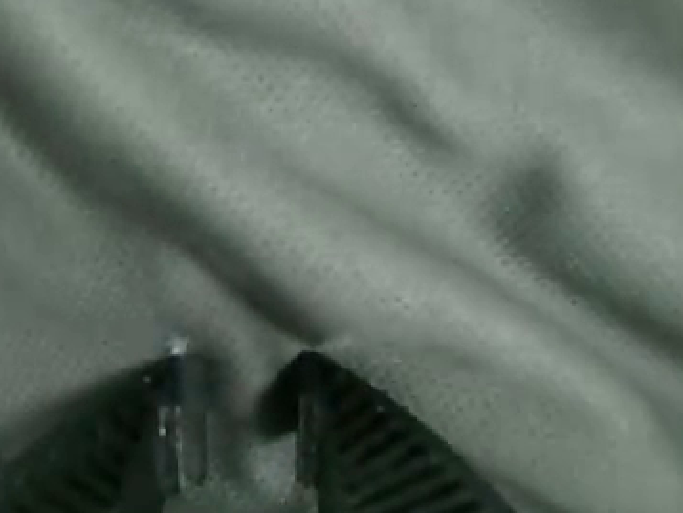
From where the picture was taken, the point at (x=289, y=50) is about 120 mm away.
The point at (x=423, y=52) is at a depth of 122 mm.
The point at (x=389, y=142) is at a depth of 125 mm.
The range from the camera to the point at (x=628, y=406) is 136 mm.
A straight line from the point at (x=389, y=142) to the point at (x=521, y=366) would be 38 mm long.
